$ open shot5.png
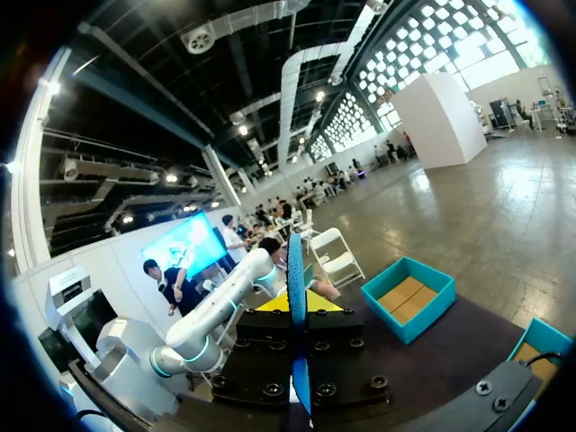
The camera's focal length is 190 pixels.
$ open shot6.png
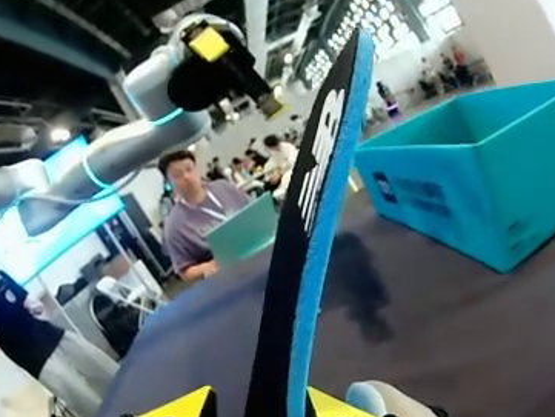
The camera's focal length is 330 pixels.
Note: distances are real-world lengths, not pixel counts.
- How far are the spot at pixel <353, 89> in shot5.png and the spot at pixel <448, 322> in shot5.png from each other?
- roughly 8.84 m
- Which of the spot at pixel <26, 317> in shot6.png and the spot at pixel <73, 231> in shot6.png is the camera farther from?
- the spot at pixel <73, 231> in shot6.png
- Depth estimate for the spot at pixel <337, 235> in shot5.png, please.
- roughly 2.49 m
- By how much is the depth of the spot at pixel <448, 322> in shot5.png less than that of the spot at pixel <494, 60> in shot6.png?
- 4.17 m
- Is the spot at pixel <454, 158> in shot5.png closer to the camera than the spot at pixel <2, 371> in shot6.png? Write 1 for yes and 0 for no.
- 0
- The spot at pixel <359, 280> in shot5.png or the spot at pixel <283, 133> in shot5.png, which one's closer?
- the spot at pixel <359, 280> in shot5.png
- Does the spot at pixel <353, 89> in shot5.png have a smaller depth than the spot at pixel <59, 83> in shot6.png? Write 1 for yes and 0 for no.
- 0
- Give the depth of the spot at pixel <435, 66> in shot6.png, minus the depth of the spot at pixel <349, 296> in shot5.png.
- 5.02 m
